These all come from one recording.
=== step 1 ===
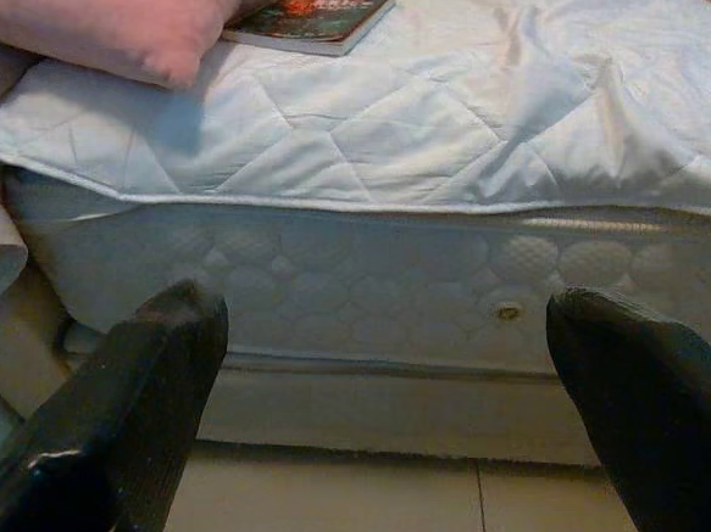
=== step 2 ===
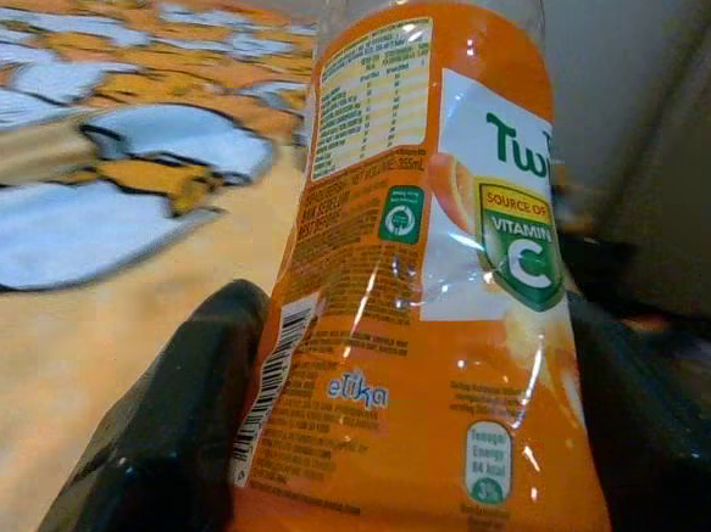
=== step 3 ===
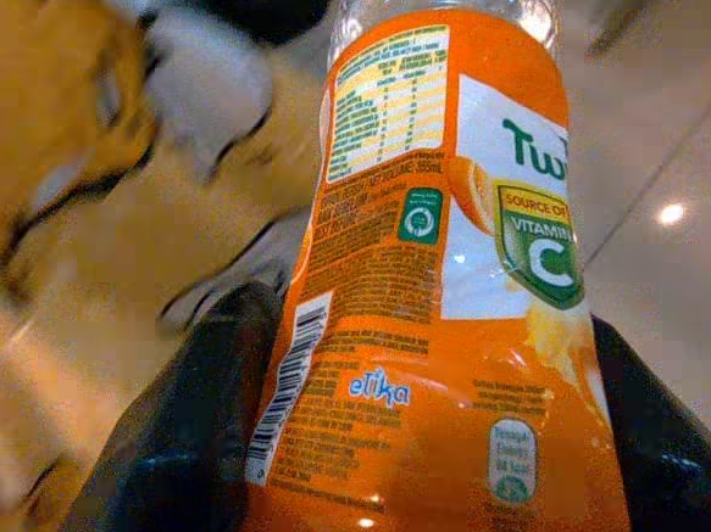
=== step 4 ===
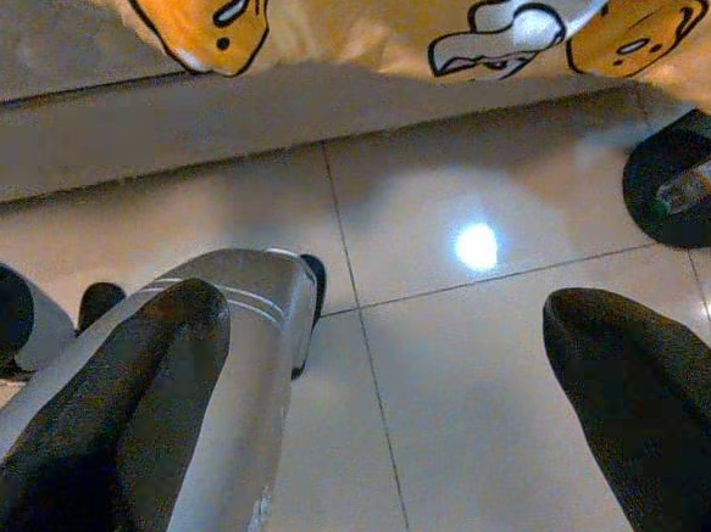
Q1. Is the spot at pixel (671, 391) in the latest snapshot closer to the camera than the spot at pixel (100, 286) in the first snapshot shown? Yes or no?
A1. yes

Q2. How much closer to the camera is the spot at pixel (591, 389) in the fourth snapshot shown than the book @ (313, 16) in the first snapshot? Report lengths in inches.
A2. 19.3 inches

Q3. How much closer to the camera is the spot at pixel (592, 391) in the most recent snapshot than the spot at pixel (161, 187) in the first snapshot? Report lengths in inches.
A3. 15.0 inches

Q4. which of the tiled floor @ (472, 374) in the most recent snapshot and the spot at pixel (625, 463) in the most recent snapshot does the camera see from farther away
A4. the tiled floor @ (472, 374) in the most recent snapshot

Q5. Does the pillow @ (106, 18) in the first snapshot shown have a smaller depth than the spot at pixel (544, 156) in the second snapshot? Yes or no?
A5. no

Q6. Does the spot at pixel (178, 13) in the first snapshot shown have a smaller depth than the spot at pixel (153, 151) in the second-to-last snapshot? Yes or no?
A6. no

